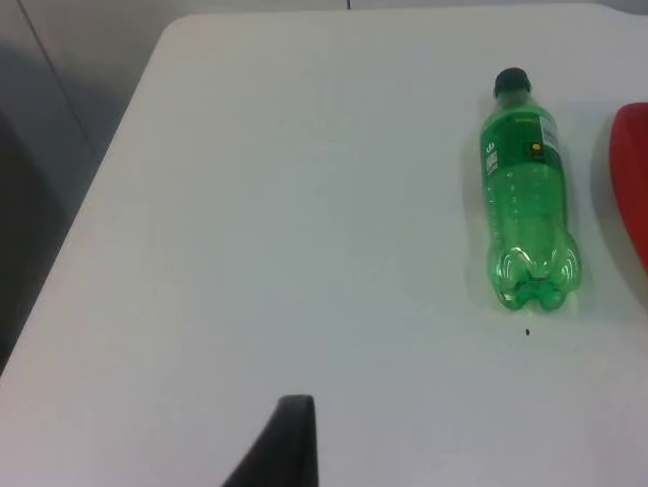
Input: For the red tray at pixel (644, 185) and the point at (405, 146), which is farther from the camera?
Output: It would be the point at (405, 146).
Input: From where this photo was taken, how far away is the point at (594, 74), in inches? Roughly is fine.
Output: Around 25 inches.
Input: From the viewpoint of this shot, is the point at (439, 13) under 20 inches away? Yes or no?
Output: No
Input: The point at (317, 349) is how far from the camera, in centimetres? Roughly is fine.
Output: Looks like 46 centimetres.
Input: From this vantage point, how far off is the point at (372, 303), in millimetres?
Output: Somewhere near 485 millimetres.
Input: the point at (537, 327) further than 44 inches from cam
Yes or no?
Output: No
